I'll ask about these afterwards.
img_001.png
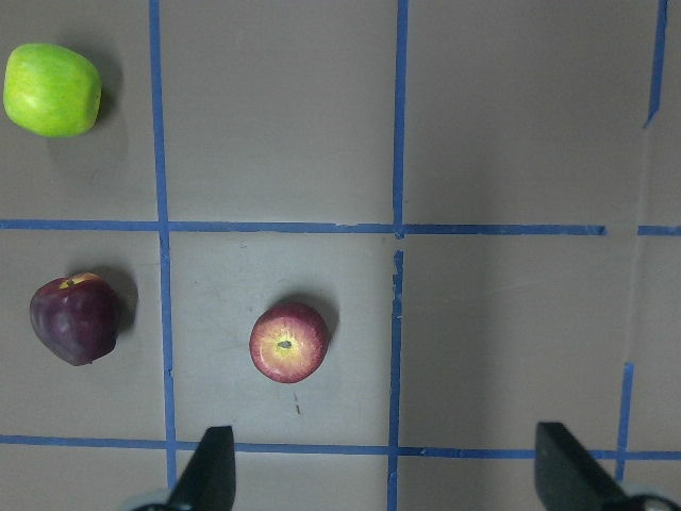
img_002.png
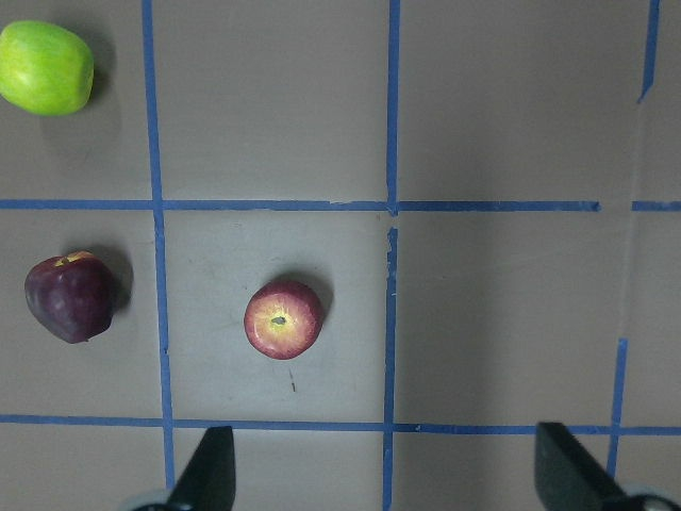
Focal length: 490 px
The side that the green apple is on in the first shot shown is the left.
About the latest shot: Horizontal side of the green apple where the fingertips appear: right
